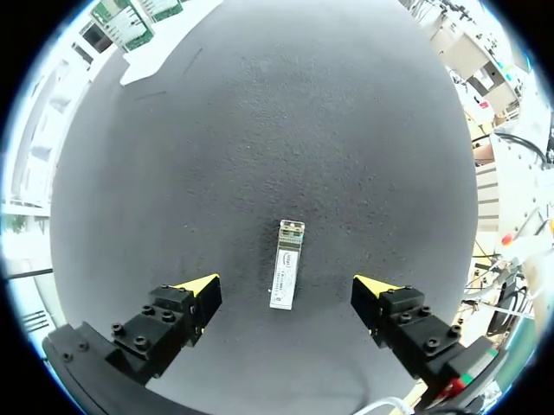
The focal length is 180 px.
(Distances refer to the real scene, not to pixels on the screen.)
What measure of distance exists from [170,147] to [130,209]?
6.3 cm

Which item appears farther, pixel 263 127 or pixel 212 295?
pixel 263 127

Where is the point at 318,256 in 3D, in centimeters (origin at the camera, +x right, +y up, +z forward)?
(2.0, -2.7, 10.7)

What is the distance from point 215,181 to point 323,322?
0.117 m

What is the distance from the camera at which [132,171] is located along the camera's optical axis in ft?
0.371

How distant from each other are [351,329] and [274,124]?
15.2 cm

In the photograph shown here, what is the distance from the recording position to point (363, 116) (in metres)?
0.114

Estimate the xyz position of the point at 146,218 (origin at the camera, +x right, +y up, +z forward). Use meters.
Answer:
(-0.106, -0.005, 0.110)

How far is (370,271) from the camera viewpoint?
105 millimetres

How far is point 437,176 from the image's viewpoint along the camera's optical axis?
110 mm

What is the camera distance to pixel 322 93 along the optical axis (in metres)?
0.116

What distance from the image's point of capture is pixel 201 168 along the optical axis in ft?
0.368

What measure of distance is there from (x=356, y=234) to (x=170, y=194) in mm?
129

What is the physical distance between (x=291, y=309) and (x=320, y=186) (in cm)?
8.0

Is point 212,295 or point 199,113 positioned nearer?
point 212,295

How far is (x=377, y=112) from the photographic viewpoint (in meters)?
0.114

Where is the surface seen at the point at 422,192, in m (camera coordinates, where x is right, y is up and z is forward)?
(0.104, 0.015, 0.109)

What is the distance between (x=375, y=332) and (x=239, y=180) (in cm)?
11.7

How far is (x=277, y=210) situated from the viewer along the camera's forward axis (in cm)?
10.9

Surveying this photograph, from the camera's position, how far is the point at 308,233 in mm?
108
